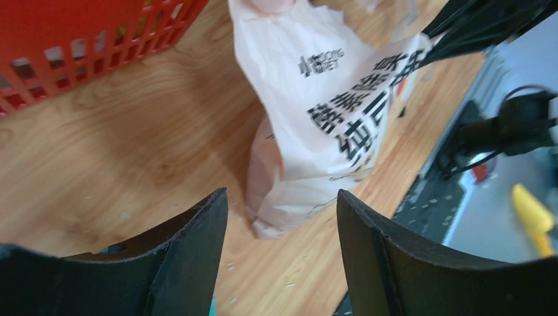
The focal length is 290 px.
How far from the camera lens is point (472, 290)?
0.05 metres

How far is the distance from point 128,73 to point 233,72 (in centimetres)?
11.3

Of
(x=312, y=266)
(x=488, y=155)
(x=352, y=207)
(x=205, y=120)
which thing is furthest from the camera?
(x=488, y=155)

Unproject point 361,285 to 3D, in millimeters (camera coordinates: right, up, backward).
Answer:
(28, -45, -102)

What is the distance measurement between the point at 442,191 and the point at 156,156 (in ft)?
1.56

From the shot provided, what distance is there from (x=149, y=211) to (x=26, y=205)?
9.5 centimetres

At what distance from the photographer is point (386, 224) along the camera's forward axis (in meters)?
0.10

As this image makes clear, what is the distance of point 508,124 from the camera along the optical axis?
45.8 cm

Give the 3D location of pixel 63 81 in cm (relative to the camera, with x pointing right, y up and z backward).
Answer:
(-18.6, 6.7, -23.6)

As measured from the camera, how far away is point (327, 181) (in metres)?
0.19

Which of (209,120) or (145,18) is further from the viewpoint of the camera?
(209,120)

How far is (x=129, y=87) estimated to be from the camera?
0.28 m

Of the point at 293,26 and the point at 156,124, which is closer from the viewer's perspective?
the point at 293,26

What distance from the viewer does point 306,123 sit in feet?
0.58

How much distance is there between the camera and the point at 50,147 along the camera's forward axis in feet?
0.82

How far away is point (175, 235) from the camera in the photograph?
84 mm

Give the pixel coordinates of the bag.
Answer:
[283, 204]

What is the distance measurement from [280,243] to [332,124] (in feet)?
0.68
